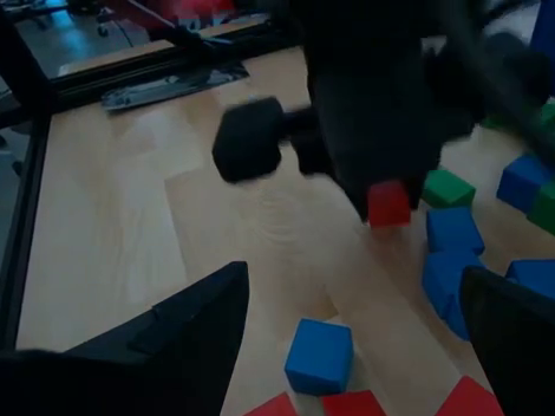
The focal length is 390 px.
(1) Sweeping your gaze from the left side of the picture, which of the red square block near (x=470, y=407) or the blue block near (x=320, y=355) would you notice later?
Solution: the red square block
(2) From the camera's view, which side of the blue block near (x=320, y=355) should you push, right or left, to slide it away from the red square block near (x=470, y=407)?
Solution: right
